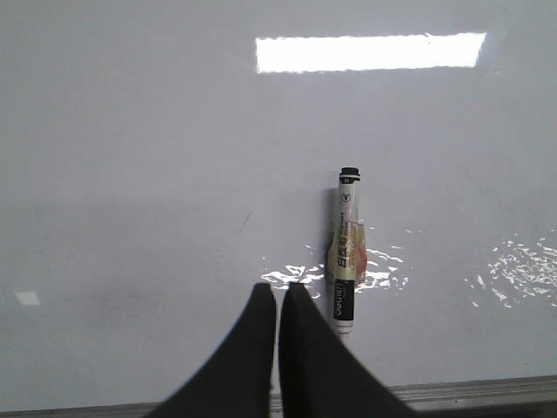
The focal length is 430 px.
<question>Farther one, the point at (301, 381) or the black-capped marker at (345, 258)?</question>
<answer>The black-capped marker at (345, 258).</answer>
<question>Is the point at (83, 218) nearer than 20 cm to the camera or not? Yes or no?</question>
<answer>no</answer>
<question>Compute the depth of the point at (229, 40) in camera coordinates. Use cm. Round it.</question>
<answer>Depth: 35 cm.</answer>
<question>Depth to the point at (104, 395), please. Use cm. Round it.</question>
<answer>It's roughly 30 cm from the lens.</answer>
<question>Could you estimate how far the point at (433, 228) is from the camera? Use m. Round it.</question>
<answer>Depth: 0.34 m.</answer>
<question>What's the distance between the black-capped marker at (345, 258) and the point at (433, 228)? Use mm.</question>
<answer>85 mm</answer>
